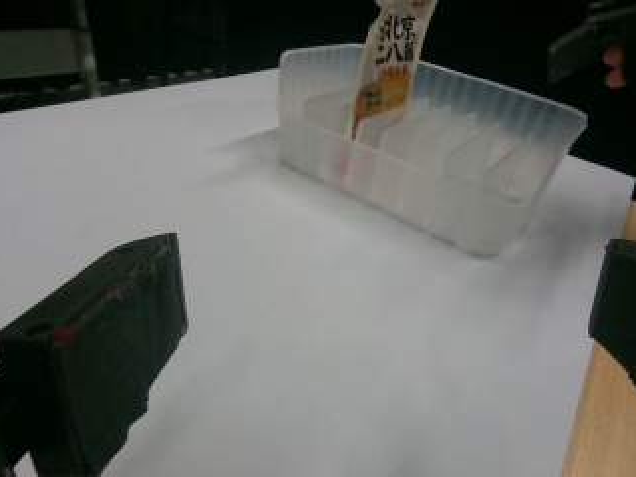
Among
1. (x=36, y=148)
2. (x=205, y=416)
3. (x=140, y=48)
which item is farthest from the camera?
(x=140, y=48)

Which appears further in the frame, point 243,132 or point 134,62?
point 134,62

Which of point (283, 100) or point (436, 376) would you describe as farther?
point (283, 100)

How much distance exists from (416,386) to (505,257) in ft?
0.498

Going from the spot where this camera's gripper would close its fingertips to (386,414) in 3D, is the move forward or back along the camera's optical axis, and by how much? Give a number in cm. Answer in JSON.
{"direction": "forward", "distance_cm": 8.7}

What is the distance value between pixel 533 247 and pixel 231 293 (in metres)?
0.239

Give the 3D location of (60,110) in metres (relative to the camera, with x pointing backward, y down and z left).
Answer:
(-0.429, -0.123, 0.245)

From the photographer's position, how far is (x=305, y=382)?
20.9 centimetres

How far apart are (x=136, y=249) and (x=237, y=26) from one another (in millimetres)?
1622

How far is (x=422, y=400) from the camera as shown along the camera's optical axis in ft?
0.680

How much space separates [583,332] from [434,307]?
9.7 cm

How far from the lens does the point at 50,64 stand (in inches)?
63.07

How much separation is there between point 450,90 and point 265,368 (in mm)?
317

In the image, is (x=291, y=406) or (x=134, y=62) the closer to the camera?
(x=291, y=406)

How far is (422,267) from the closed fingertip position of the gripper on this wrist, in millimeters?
192

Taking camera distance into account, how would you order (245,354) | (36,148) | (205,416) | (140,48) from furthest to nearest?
(140,48) > (36,148) > (245,354) > (205,416)

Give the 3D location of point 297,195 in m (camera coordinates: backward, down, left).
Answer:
(-0.354, -0.035, 0.016)

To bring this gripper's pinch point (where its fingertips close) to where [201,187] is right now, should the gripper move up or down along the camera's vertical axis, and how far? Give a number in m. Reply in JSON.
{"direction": "up", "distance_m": 0.047}

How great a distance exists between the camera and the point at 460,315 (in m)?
0.261

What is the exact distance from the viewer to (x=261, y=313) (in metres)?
0.244

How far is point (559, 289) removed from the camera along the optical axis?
11.57 inches

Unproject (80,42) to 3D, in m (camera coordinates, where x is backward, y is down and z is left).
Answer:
(-1.626, -0.714, 0.861)

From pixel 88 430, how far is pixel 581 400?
0.254 meters

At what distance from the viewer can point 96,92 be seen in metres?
1.767

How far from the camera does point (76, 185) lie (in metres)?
0.326

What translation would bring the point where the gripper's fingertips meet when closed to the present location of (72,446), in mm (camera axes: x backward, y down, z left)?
(50, 22, 52)

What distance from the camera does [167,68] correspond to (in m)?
2.494
